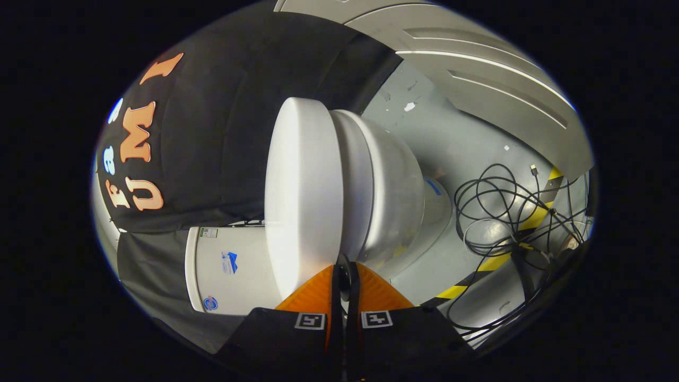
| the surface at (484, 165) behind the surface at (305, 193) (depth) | 26.1 cm |
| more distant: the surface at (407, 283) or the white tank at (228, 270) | the surface at (407, 283) |
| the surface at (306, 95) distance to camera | 71.2 cm |
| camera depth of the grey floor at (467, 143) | 42.7 cm |
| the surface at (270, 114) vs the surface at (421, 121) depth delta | 15.3 cm |
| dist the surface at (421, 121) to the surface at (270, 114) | 70.3 cm |
